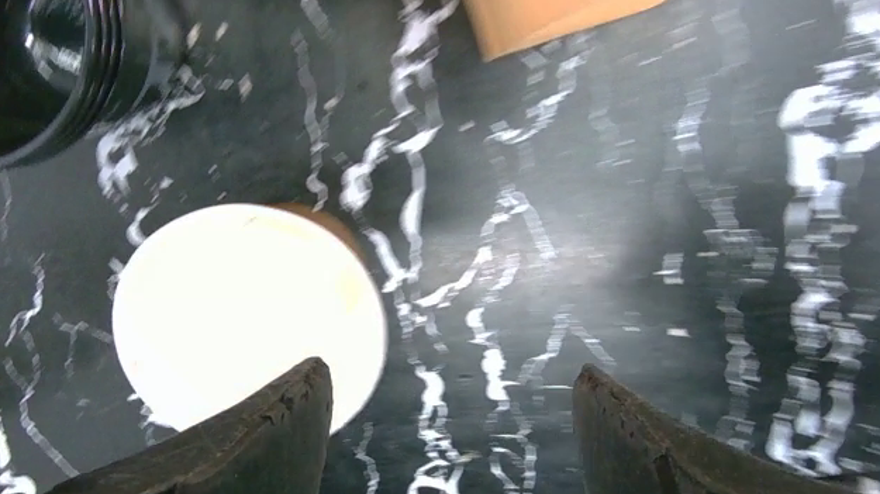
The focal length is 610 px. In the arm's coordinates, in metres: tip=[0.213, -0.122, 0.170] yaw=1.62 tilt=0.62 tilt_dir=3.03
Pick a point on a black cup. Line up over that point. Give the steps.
Black cup: pixel (28, 42)
Where the gripper would land: (418, 253)
Error right in the image ≈ -0.153 m
Error up in the image ≈ 0.090 m
Image right, in the arm's axes = (cos(yaw), sin(yaw)) = (cos(1.62), sin(1.62)) = (-0.049, 0.999)
Image up, in the arm's axes = (-sin(yaw), cos(yaw)) = (-0.999, -0.049)
Move = error right · image right + error up · image up = -0.153 · (-0.049, 0.999) + 0.090 · (-0.999, -0.049) = (-0.082, -0.157) m
Target = tip + move = (0.213, -0.122) + (-0.082, -0.157) = (0.131, -0.279) m
Distance to move = √((-0.082)² + (-0.157)²) = 0.177 m
Lined up already (within 0.02 m)? 0.177 ≥ 0.02, so no
